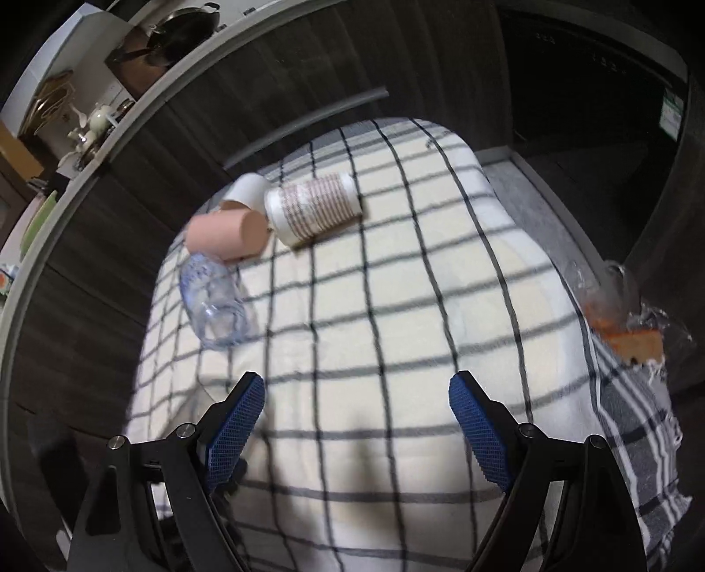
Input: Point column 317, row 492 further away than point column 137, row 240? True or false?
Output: False.
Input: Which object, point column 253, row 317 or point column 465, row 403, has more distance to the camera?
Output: The more distant is point column 253, row 317.
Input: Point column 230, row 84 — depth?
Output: 511 millimetres, roughly.
